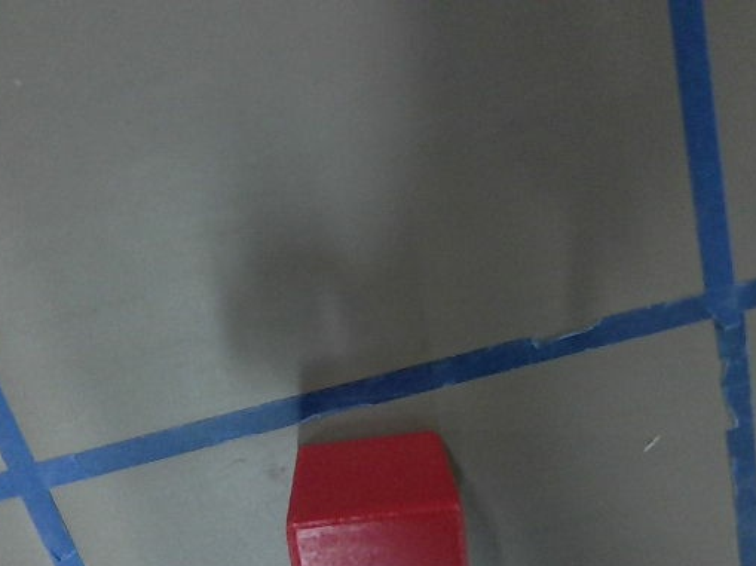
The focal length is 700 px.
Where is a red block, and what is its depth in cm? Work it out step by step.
Pixel: (376, 516)
Edges: (291, 557), (464, 537)
Apparent size = sqrt((464 - 291)**2 + (557 - 537)**2) = 174 px
True size ~ 4.9 cm
Depth = focal length * true size / apparent size = 700 * 4.9 / 174 = 19.7 cm
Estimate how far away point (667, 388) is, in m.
0.241
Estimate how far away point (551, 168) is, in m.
0.215
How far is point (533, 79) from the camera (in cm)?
20.9
